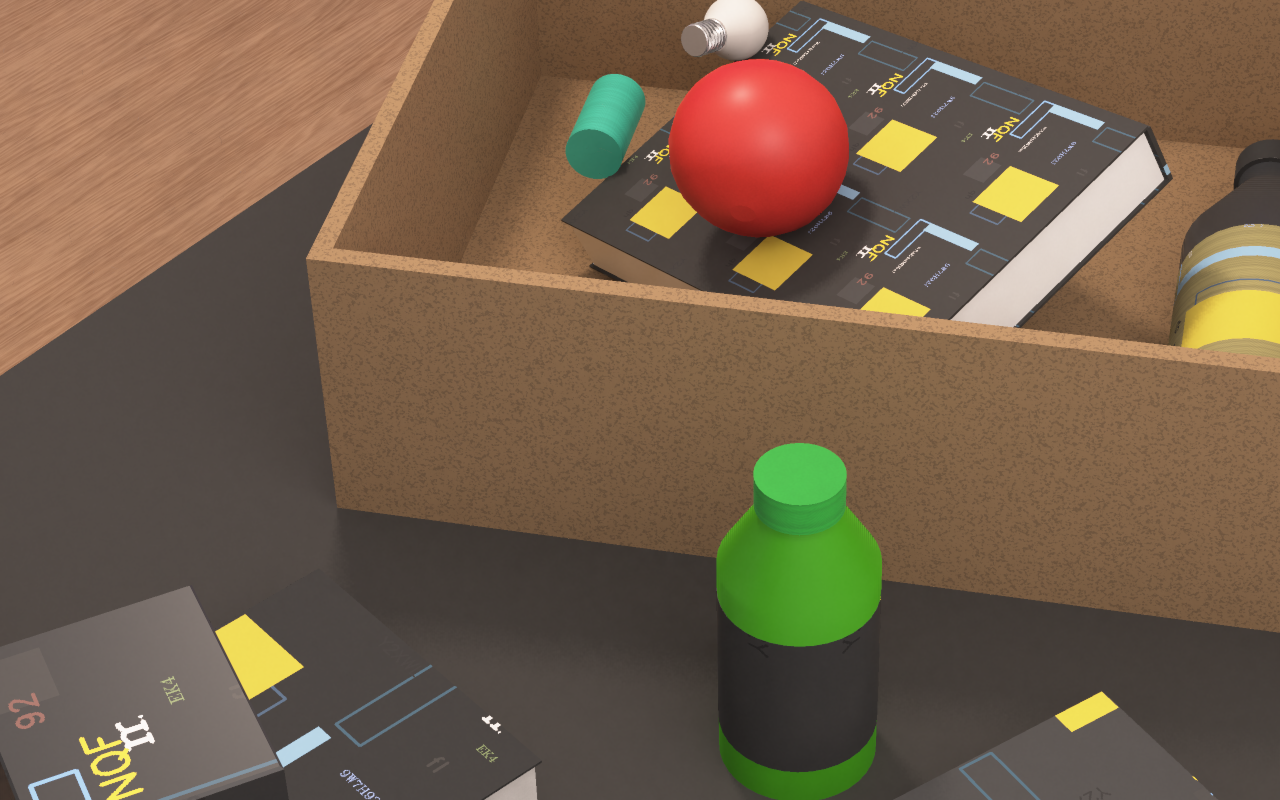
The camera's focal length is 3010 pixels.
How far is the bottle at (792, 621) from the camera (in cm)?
98.5
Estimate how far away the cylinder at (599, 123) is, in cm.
123.6
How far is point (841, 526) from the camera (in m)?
0.972
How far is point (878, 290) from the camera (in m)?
1.114
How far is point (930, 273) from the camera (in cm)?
110.8
